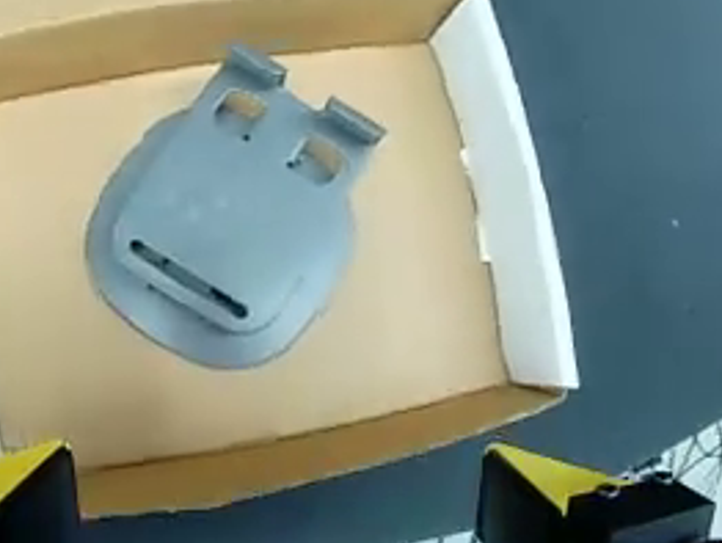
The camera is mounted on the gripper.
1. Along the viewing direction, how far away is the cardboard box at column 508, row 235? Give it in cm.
approximately 18.5 centimetres
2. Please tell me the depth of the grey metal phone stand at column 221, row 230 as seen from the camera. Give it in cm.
approximately 17.9 centimetres
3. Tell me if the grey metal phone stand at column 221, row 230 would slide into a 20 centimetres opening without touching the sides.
yes
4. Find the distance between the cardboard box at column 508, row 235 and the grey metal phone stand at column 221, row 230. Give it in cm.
approximately 9.5 centimetres
